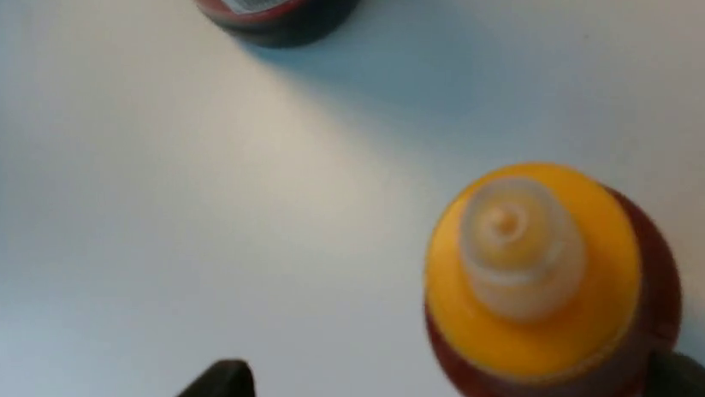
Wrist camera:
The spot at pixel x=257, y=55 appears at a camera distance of 31.2cm.
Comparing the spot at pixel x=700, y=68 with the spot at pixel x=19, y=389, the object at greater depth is the spot at pixel x=19, y=389.
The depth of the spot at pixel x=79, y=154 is 32.3cm.
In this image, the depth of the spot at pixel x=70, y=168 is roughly 32.3cm.
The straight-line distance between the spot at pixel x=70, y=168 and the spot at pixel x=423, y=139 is 14.5cm.
